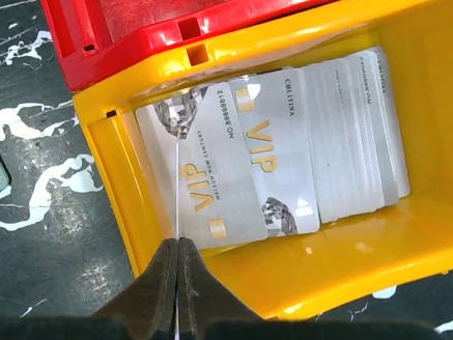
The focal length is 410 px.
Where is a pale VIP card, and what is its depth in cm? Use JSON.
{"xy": [270, 97], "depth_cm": 20.2}
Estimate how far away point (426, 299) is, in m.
0.262
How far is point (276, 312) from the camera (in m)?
0.170
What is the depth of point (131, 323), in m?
0.075
